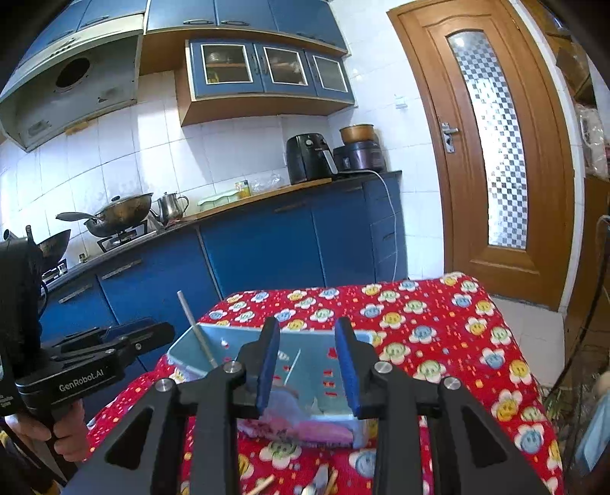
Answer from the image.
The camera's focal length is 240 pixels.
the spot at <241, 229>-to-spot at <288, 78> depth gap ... 0.201 m.
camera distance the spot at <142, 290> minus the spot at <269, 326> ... 0.491 m.
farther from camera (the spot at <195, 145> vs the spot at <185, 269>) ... The spot at <195, 145>.
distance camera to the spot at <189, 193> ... 1.093 m.
